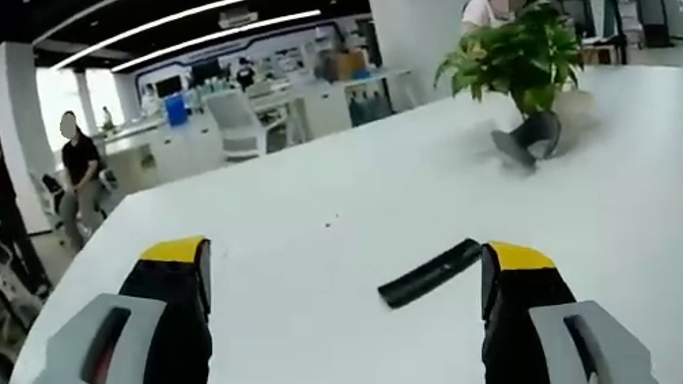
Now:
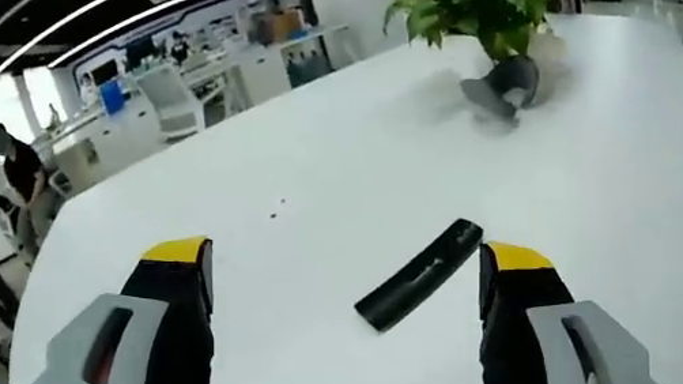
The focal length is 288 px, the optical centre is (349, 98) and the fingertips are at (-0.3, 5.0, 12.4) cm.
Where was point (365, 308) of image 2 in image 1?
[385, 291]
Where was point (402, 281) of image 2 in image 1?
[416, 276]
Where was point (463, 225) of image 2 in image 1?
[469, 244]
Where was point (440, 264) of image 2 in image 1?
[448, 269]
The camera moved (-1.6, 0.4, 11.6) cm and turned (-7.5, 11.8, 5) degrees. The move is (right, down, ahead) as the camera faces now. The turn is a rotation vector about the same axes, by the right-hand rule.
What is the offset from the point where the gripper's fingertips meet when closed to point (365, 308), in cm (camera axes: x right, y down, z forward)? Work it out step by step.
Same point in image 1: (385, 291)
Lens distortion: significant, but it mostly cancels in the depth
With the camera's turn undone = (385, 291) rotated by (7.5, -11.8, -5) degrees = (339, 238)
Parallax in y = 238 − 308 = -70 px
Pixels from centre = 238 − 98 = 140 px
Depth = (focal length × move down − pixels from centre × move ahead) / parallax = (288 × 0.4 − 140 × 11.6) / (-70) = (115.2 − 1624) / (-70) = -1508.8 / (-70) = 21.6 cm
Right of the camera ≈ 1.5 cm
Down from the camera ≈ 19.6 cm
From the fingertips = (right, down, depth) − fingertips = (1.5, 19.6, 21.6) − (-0.3, 5.0, 12.4) = (1.8, 14.6, 9.2) cm
If I closed now, would that point be between the fingertips? no
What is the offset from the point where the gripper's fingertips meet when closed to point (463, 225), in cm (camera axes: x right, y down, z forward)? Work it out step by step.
Same point in image 1: (469, 244)
Lens distortion: too large to triangulate
Estimated depth ≈ 26.8 cm
Right of the camera ≈ 12.1 cm
Down from the camera ≈ 13.5 cm
From the fingertips = (right, down, depth) − fingertips = (12.1, 13.5, 26.8) − (-0.3, 5.0, 12.4) = (12.4, 8.5, 14.4) cm
If I closed now, would that point be between the fingertips? no
